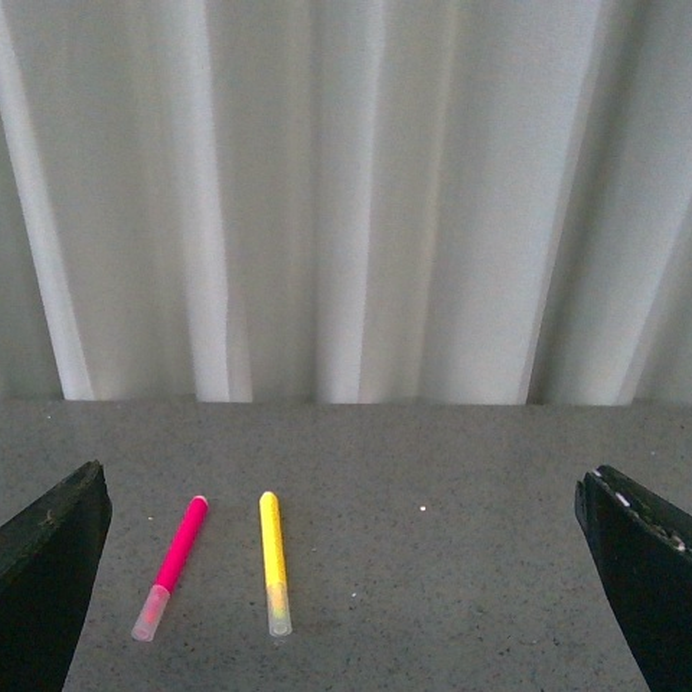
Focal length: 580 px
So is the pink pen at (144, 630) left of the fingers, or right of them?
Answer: Left
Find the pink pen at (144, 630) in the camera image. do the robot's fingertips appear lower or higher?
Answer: Higher
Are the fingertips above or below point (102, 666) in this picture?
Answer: Above
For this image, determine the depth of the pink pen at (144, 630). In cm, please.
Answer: Approx. 39.2 cm
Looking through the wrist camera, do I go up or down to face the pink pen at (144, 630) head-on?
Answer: Down
